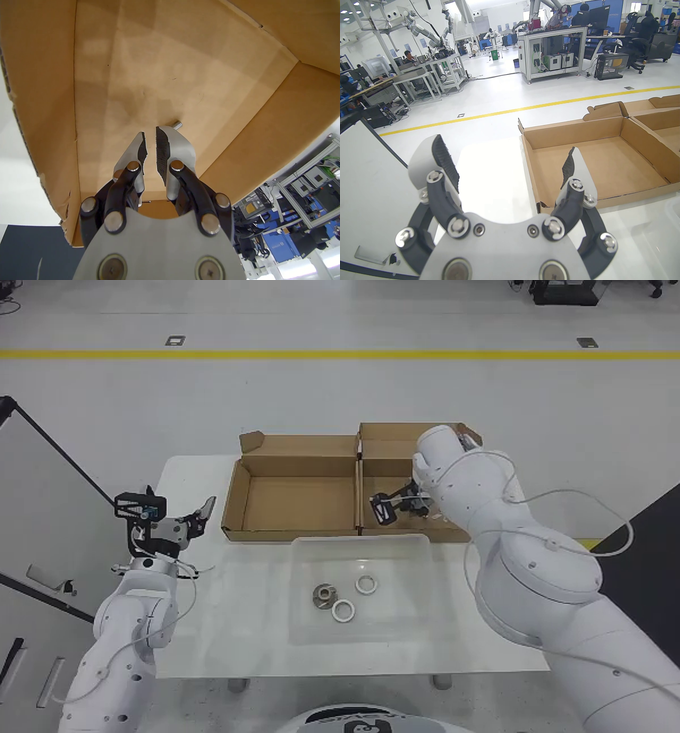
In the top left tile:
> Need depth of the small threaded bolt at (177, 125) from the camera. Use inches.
Approx. 5.6 in.
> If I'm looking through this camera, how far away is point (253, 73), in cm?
Approx. 12.2 cm.
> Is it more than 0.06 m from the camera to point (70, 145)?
Yes.
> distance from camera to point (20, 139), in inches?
Approx. 4.8 in.
